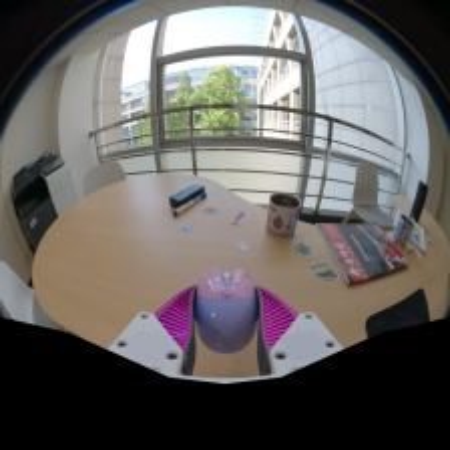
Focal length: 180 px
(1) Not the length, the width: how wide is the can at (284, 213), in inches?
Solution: 2.6
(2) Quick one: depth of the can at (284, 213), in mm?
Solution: 355
